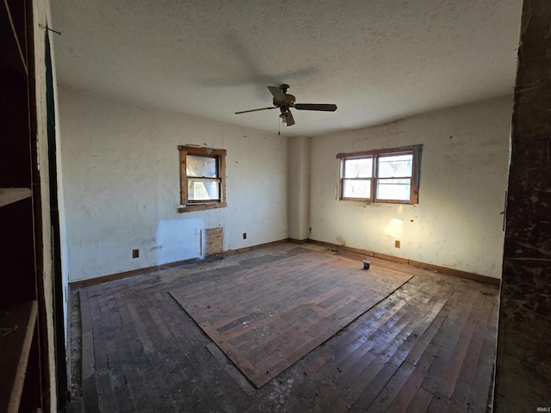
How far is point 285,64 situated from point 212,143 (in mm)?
2327

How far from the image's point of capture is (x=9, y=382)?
376mm

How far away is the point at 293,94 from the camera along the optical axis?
306cm

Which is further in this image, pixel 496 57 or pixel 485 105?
pixel 485 105

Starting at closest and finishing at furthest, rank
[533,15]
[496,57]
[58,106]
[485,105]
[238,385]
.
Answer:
[533,15]
[238,385]
[496,57]
[58,106]
[485,105]

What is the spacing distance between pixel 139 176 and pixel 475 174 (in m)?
4.94

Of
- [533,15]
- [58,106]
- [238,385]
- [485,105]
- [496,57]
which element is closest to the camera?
[533,15]

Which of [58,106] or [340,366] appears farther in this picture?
[58,106]

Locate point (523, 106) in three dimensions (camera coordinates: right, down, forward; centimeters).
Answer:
(61, -25, 59)

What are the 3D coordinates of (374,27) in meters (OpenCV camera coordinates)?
(0.77, -1.38, 1.83)

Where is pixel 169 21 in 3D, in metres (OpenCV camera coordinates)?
(-0.80, -1.40, 1.78)

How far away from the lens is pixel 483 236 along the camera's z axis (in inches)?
134

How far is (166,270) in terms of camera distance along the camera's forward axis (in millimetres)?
3736

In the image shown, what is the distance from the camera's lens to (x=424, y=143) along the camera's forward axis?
152 inches

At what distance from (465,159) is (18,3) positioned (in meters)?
4.50

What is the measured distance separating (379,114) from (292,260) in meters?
2.89

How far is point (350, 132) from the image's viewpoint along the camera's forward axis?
4820mm

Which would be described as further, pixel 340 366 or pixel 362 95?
pixel 362 95

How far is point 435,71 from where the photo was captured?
2.47 m

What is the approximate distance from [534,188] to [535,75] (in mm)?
271

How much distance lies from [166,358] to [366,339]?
169cm

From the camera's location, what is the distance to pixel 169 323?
2328 mm

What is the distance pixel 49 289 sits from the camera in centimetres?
89
